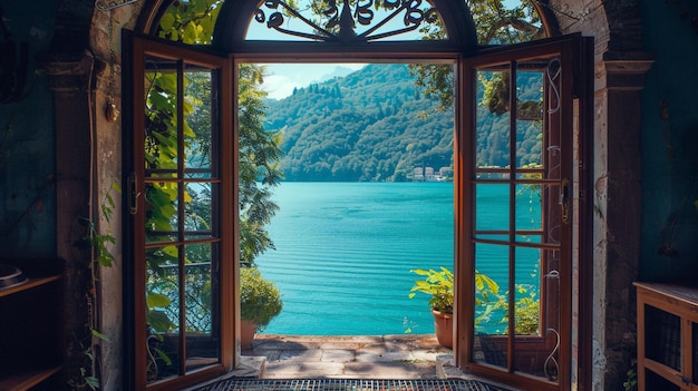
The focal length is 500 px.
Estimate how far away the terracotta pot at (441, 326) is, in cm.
406.2
